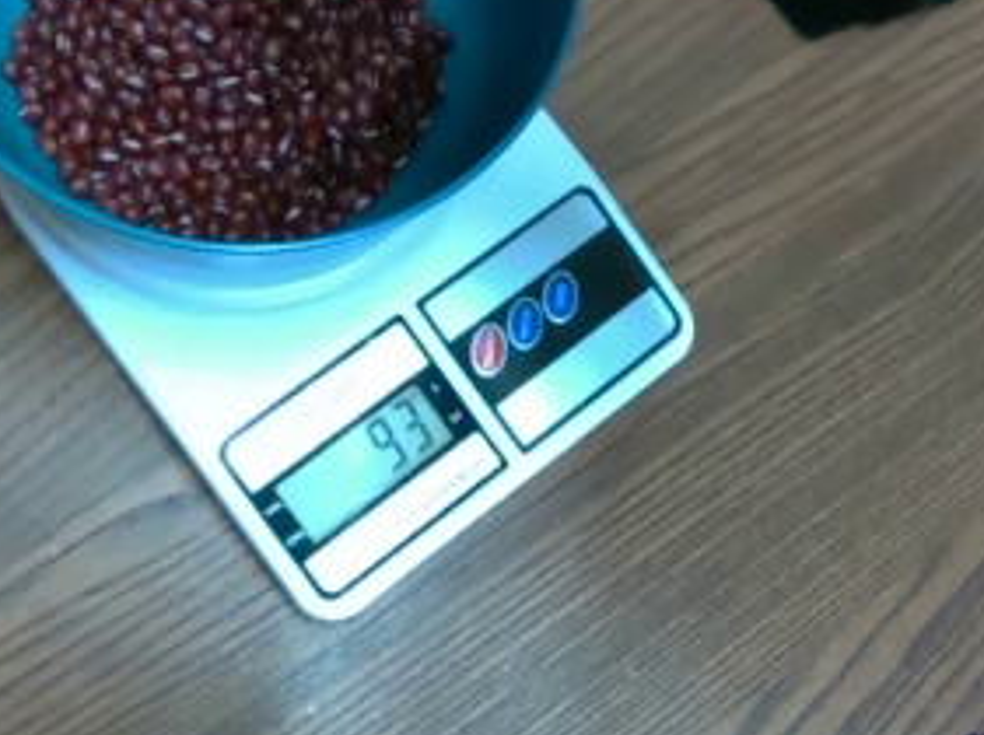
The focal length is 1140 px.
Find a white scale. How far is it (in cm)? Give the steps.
Position in the image: (379, 386)
Opposite edges: (155, 407), (552, 119)
Apparent size = sqrt((552 - 155)**2 + (407 - 119)**2) = 490 px
Physical size ~ 14.9 cm
Distance = focal length * physical size / apparent size = 1140 * 14.9 / 490 = 34.7 cm
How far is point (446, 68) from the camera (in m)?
0.329
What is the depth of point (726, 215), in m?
0.380
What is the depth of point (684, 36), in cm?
39.1
